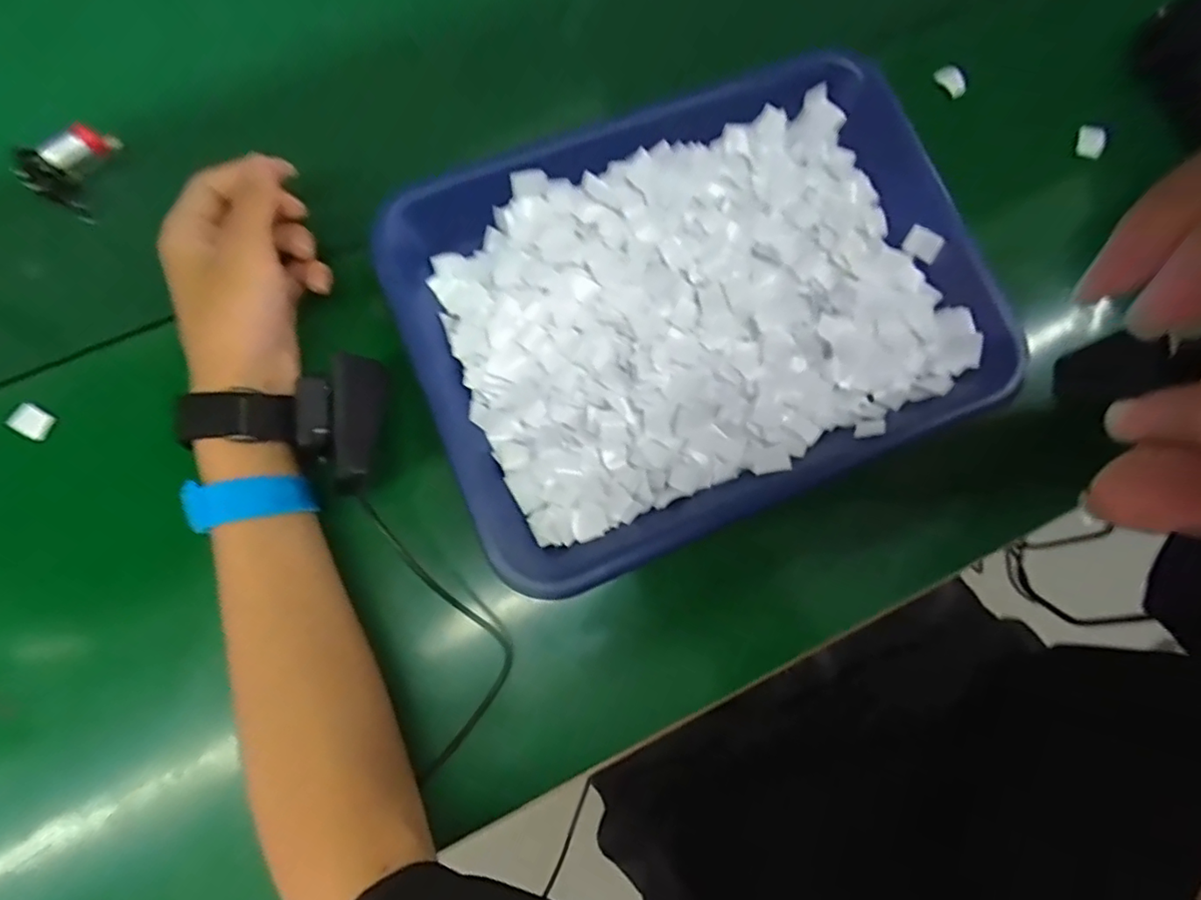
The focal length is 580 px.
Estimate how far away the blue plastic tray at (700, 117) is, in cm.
34.6
